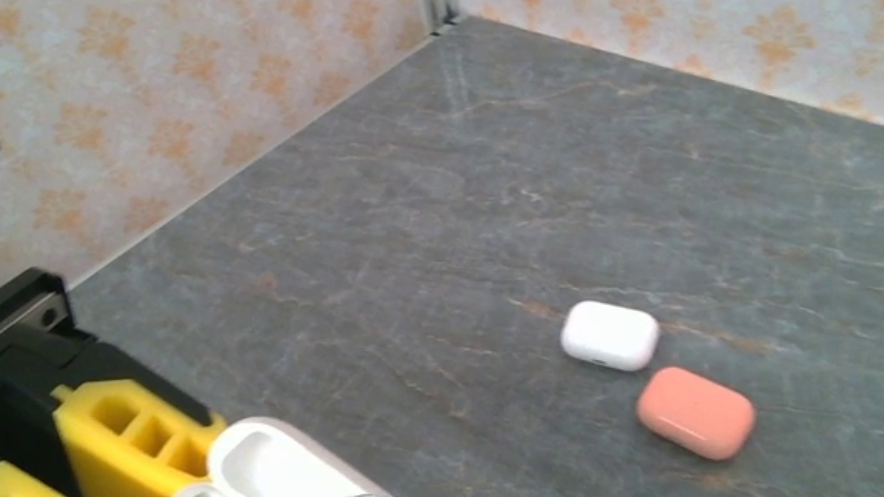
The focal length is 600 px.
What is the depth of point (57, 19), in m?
0.559
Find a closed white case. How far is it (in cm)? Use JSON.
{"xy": [610, 336], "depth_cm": 39.3}
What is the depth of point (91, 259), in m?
0.692
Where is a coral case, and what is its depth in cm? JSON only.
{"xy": [693, 413], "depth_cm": 34.8}
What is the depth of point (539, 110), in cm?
60.1
